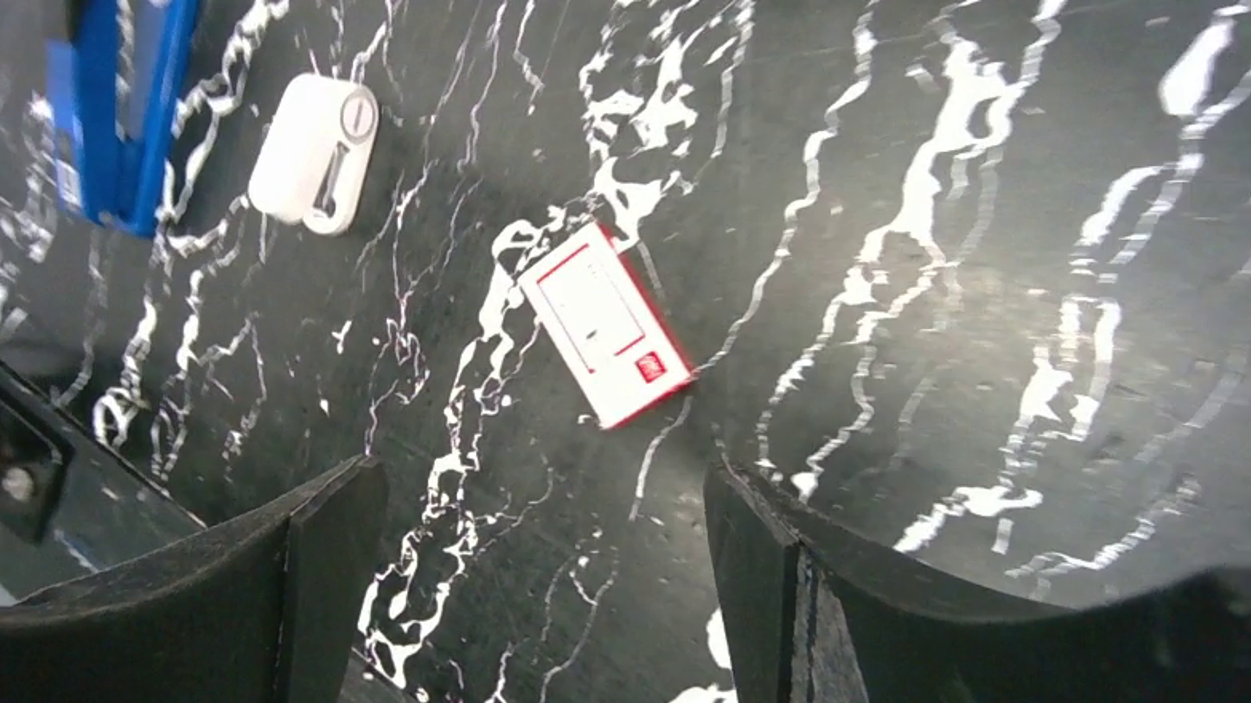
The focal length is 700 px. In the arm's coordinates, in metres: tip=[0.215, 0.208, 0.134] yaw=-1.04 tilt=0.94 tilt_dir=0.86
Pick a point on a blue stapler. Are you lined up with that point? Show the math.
Blue stapler: at (111, 142)
Spot straight below the gripper: (684, 435)
Offset right in the picture ≈ -0.280 m
Offset up in the picture ≈ 0.143 m
Picture right, in the arm's axes = (cos(yaw), sin(yaw)) = (cos(-1.04), sin(-1.04)) = (0.506, -0.862)
Picture up, in the arm's axes = (-sin(yaw), cos(yaw)) = (0.862, 0.506)
Move = offset right × picture right + offset up × picture up = -0.280 × (0.506, -0.862) + 0.143 × (0.862, 0.506) = (-0.018, 0.314) m
Target = tip + move = (0.215, 0.208) + (-0.018, 0.314) = (0.197, 0.522) m
Length of the move = √((-0.018)² + 0.314²) = 0.315 m
Lined up (within 0.02 m)? 0.315 ≥ 0.02, so no
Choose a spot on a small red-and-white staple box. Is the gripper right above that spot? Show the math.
Small red-and-white staple box: at (596, 315)
Spot straight below the gripper: (684, 435)
Offset right in the picture ≈ -0.029 m
Offset up in the picture ≈ 0.045 m
Picture right, in the arm's axes = (cos(yaw), sin(yaw)) = (cos(-1.04), sin(-1.04)) = (0.506, -0.862)
Picture up, in the arm's axes = (-sin(yaw), cos(yaw)) = (0.862, 0.506)
Move = offset right × picture right + offset up × picture up = -0.029 × (0.506, -0.862) + 0.045 × (0.862, 0.506) = (0.024, 0.048) m
Target = tip + move = (0.215, 0.208) + (0.024, 0.048) = (0.239, 0.256) m
Length of the move = √(0.024² + 0.048²) = 0.054 m
Lined up (within 0.02 m)? 0.054 ≥ 0.02, so no
